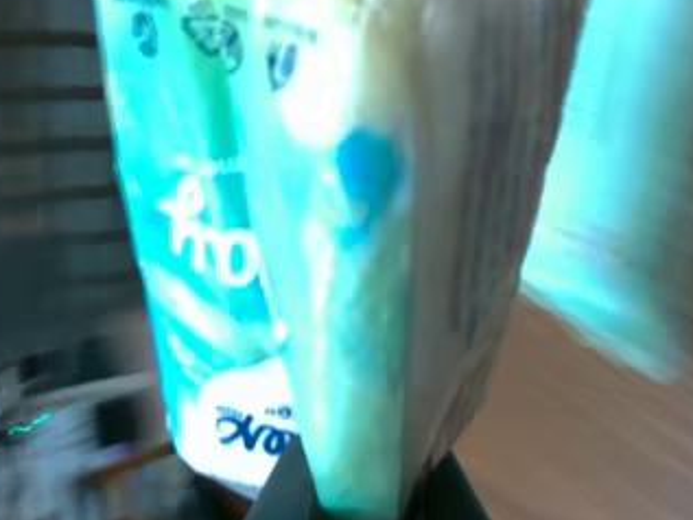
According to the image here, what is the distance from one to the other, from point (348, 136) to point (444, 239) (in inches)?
0.62

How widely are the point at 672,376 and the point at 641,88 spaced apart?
6.9 cm

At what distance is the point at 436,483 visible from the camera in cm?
7.8

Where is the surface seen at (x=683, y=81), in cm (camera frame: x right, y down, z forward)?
(7.5, -4.0, 15.2)

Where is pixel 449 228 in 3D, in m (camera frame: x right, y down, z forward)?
(0.010, -0.003, 0.068)

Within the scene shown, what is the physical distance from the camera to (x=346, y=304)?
0.065 metres

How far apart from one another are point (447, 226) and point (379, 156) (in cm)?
1.3

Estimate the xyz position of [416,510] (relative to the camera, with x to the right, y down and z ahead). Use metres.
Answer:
(0.008, 0.027, 0.078)

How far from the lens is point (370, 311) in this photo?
65 mm

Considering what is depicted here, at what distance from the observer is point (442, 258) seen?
69 mm

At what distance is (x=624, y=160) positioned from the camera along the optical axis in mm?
167

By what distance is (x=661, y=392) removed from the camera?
0.564 feet

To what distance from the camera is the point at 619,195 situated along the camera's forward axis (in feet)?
0.556

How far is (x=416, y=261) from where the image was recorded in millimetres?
65

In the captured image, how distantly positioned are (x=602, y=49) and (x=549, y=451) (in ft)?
0.376

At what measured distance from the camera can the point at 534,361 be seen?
207 millimetres
